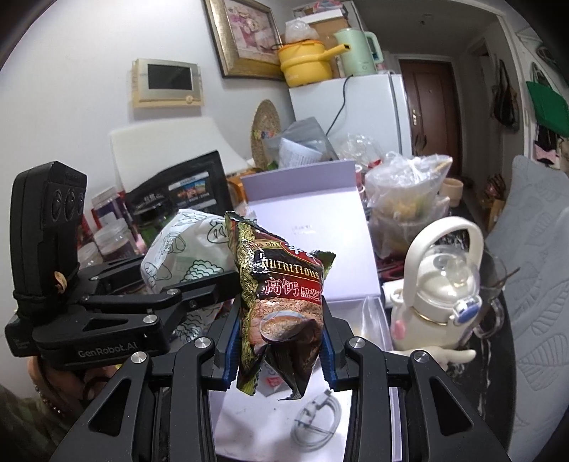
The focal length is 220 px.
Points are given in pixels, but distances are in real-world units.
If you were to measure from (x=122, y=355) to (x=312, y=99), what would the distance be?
1.012 m

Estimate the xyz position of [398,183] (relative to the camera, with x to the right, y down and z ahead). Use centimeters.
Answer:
(20.4, -10.2, 32.6)

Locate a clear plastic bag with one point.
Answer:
(405,192)

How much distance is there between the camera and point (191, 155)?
535 millimetres

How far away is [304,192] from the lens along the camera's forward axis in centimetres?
41.8

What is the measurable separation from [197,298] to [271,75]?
1018 millimetres

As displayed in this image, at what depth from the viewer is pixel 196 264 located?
13.2 centimetres

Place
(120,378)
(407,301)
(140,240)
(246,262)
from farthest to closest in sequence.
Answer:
(140,240) > (407,301) > (246,262) > (120,378)

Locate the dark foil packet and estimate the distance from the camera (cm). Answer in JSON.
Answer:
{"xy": [281, 305], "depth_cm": 8.6}

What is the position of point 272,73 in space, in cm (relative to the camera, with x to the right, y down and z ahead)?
(-3.3, -76.2, 77.2)

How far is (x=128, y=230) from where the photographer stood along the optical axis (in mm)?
269

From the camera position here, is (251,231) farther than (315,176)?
No

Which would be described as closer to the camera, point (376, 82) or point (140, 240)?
point (140, 240)

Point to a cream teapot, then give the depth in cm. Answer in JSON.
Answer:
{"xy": [441, 291], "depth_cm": 15.0}

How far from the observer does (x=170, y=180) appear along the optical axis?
37.4 cm

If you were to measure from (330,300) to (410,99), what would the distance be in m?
3.740

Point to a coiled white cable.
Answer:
(316, 423)

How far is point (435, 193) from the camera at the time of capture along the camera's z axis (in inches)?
12.97

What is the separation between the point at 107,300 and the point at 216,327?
0.219ft

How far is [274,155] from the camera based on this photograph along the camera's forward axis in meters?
0.601

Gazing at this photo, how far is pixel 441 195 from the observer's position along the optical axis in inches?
14.29

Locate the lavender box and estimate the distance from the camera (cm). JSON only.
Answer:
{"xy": [313, 227], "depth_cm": 36.7}
